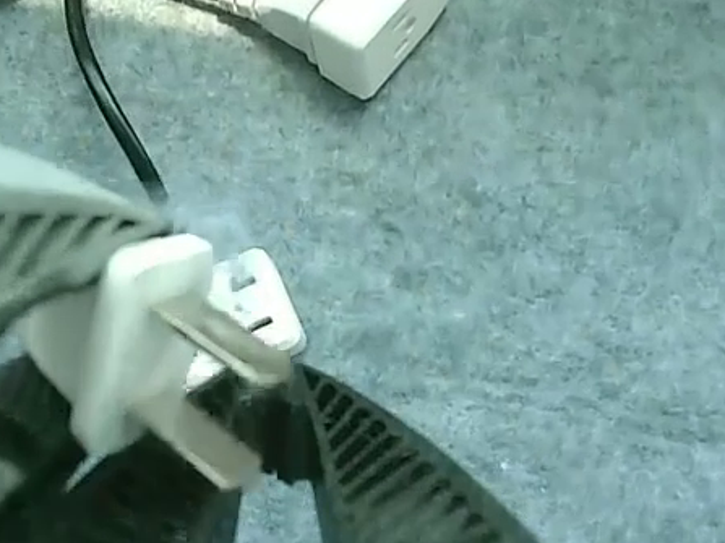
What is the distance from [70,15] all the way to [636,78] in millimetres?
178

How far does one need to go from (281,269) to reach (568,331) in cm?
8.7

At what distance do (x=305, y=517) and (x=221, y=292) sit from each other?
0.218 ft

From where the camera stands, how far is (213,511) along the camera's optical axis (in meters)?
0.091

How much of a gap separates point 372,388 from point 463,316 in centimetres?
3.4

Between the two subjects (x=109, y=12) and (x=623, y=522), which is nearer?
(x=623, y=522)

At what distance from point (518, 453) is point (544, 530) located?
0.021 meters

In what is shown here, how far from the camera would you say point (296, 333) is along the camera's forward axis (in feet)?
0.637

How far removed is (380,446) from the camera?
10.2 cm

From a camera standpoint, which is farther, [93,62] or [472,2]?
[472,2]

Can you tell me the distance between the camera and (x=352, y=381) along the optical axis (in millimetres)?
214

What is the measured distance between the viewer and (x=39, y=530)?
0.083m

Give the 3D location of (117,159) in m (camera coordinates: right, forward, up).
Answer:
(-0.077, 0.225, 0.035)

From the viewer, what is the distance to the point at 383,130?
23.1 centimetres

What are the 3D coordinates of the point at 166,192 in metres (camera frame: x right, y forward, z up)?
(-0.061, 0.224, 0.025)

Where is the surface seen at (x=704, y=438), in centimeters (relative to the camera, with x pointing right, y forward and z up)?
(9.6, 21.4, -4.7)

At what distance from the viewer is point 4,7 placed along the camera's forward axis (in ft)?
0.775

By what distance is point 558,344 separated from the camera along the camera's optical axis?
21.8cm

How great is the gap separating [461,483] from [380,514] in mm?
12

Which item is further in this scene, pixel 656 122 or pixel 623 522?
pixel 656 122

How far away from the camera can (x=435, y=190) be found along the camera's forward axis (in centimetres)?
22.7
